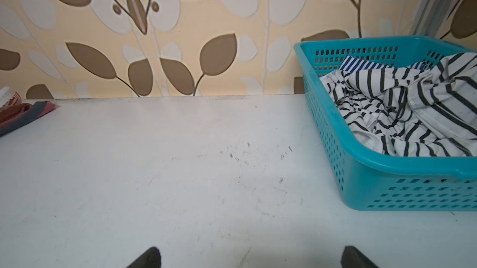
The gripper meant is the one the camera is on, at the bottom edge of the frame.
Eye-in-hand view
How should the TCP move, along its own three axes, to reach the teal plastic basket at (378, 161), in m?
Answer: right 0.094 m / up 0.026 m / forward 0.054 m
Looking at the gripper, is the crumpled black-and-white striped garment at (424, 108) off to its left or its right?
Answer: right
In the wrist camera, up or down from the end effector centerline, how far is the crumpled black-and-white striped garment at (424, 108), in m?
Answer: up 0.027 m
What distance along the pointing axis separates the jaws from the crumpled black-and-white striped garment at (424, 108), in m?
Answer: approximately 0.205 m
